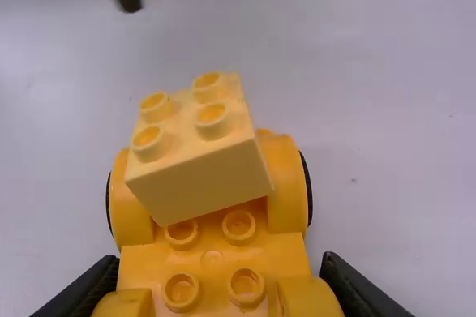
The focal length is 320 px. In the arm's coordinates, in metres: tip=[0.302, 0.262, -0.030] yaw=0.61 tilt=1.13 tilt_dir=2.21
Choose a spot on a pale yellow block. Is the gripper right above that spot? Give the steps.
Pale yellow block: at (200, 170)
Where the gripper would land: (219, 272)
Offset right in the picture ≈ -0.001 m
Offset up in the picture ≈ 0.012 m
Picture right, in the arm's axes = (cos(yaw), sin(yaw)) = (cos(0.61), sin(0.61)) = (0.820, 0.573)
Picture up, in the arm's axes = (-sin(yaw), cos(yaw)) = (-0.573, 0.820)
Move = offset right × picture right + offset up × picture up = -0.001 × (0.820, 0.573) + 0.012 × (-0.573, 0.820) = (-0.008, 0.009) m
Goal = tip + move = (0.302, 0.262) + (-0.008, 0.009) = (0.294, 0.271) m
Length of the move = √((-0.008)² + 0.009²) = 0.012 m
Lined up (within 0.02 m)? 0.012 < 0.02, so yes
